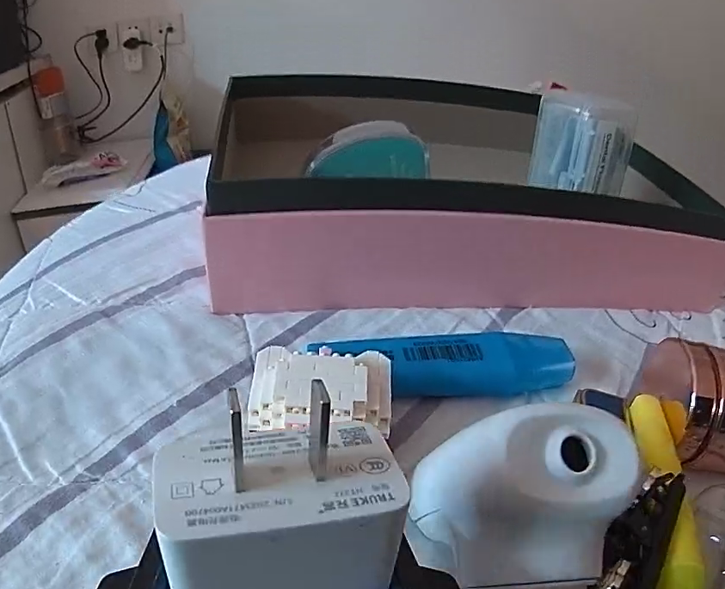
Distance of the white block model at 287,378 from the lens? 15.3 centimeters.
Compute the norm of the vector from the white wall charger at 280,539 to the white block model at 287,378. 8.2 centimeters.
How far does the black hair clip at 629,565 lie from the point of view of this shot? 11.1 centimeters.
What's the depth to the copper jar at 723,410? 15.0 centimeters.
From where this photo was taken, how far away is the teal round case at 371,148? 26.0 centimeters.
